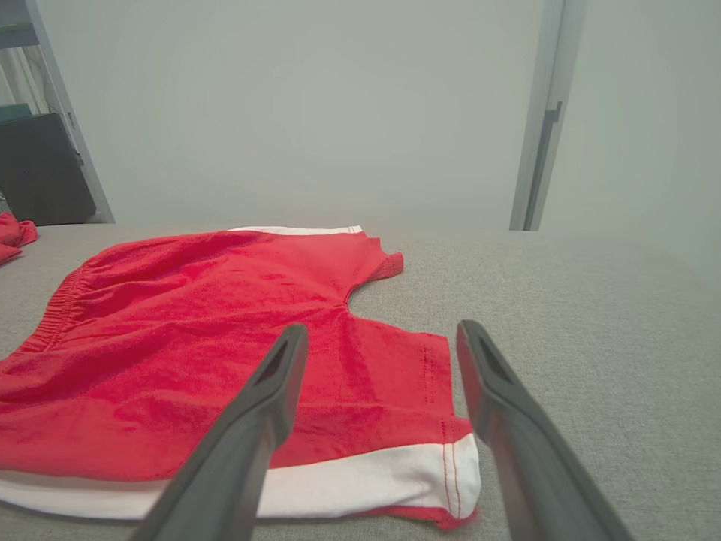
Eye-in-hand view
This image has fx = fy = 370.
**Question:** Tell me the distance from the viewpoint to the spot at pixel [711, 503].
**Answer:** 6.5 in, roughly.

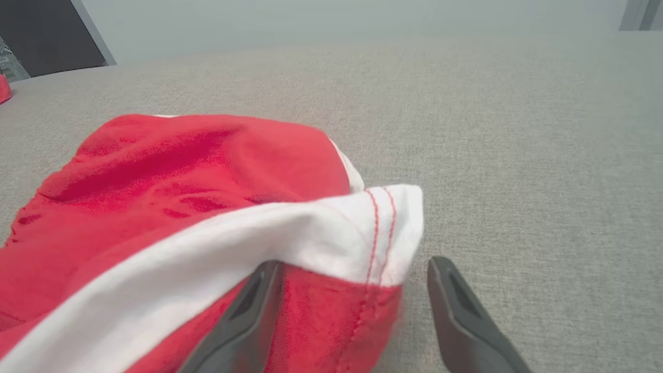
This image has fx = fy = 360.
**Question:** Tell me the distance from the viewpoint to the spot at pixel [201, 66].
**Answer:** 14.6 in, roughly.

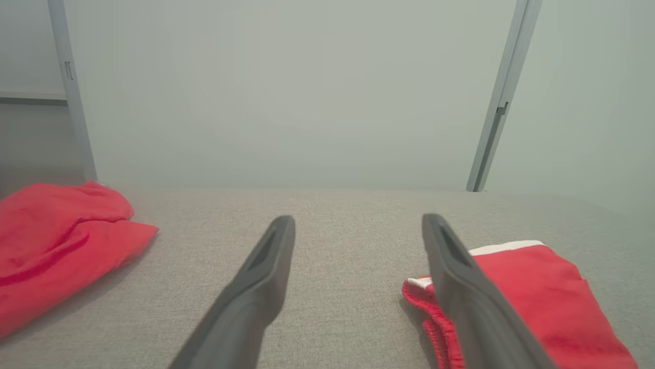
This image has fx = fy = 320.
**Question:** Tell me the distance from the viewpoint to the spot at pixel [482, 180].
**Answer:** 35.9 in, roughly.

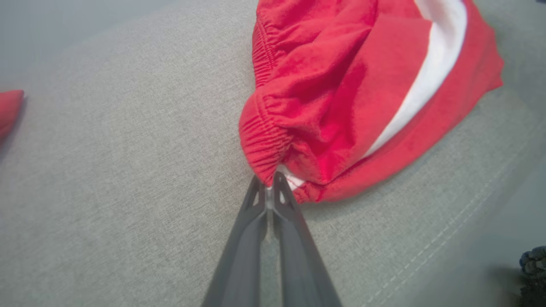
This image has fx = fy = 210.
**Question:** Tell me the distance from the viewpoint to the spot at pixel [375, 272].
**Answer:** 4.6 in, roughly.

